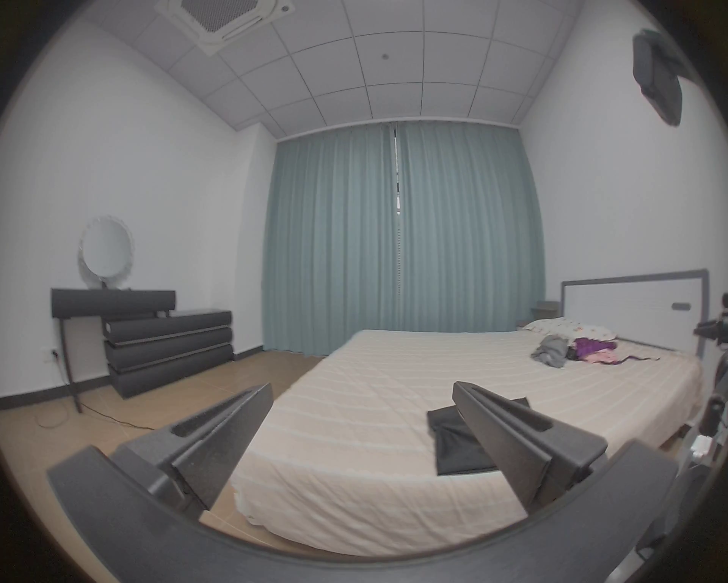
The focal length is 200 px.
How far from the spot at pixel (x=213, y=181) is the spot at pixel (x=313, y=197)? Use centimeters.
roughly 123.3 cm
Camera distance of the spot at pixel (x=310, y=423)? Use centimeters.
About 42.8 cm.
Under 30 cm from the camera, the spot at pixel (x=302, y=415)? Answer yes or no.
no
